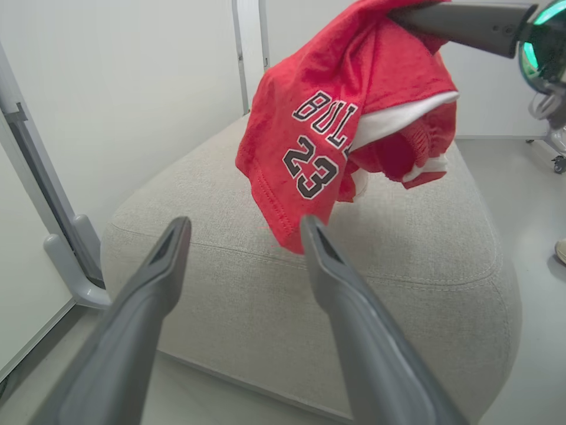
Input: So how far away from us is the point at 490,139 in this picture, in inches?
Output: 54.8 in
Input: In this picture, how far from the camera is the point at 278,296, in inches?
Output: 12.7 in
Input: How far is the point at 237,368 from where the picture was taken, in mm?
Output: 410 mm
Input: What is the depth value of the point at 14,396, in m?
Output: 0.515 m
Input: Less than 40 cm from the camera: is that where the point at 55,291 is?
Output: no
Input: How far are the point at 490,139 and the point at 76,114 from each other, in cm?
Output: 163.1 cm
